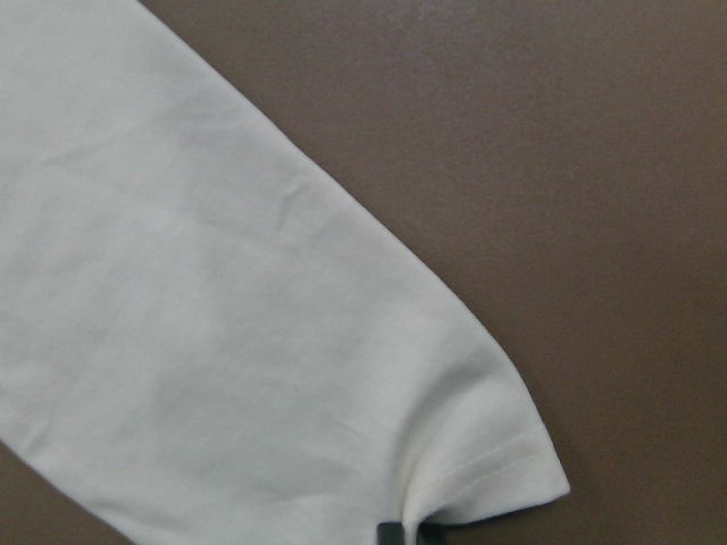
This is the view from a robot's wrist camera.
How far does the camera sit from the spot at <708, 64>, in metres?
That's 0.151 metres.
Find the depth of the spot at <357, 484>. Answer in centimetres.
I'd estimate 15.6 centimetres.
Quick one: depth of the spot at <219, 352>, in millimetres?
I'd say 159 millimetres.
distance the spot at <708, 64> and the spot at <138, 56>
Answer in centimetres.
Looks like 16.8 centimetres.
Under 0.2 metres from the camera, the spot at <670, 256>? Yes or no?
Yes
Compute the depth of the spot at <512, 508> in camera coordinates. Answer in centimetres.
The camera is 15.2 centimetres from the spot at <512, 508>.
